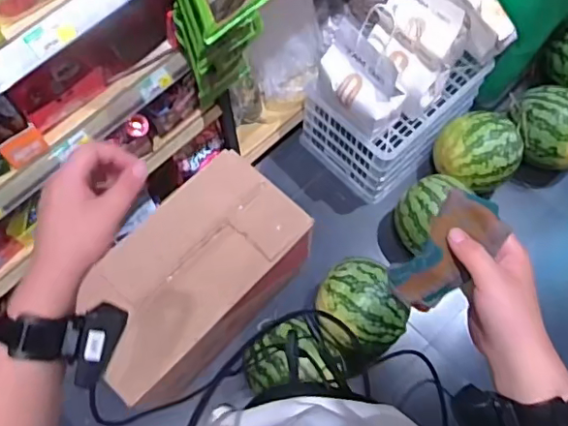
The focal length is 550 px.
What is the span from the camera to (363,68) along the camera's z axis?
1.445 m

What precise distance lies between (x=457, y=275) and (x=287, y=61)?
1298mm

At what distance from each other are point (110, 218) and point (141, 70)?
2.328ft

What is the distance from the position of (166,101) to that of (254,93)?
1.897 ft

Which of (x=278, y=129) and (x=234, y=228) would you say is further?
(x=278, y=129)

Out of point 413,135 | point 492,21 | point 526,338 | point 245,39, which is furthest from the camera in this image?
point 413,135

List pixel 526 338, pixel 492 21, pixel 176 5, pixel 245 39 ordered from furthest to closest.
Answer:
pixel 492 21, pixel 245 39, pixel 176 5, pixel 526 338

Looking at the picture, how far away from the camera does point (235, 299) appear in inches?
55.53

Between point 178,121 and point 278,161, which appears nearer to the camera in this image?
point 178,121

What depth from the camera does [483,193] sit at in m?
1.773

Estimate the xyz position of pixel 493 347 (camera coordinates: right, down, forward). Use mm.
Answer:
(182, 116, 477)

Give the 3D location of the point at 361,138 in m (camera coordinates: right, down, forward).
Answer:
(0.226, -0.217, 1.618)

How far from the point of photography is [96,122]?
42.82 inches

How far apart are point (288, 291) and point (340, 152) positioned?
19.34 inches

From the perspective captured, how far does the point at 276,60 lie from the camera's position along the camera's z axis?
1.668 m

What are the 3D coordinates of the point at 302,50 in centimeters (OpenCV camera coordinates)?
(5.9, -50.7, 172.4)

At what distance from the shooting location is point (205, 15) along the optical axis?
885 millimetres

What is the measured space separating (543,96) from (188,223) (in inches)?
46.40

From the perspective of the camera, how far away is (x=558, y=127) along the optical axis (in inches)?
67.88

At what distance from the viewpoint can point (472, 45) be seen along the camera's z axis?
1584 mm

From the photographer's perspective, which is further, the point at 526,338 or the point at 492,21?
the point at 492,21

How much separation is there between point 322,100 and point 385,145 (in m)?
0.253

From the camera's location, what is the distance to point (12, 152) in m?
0.995
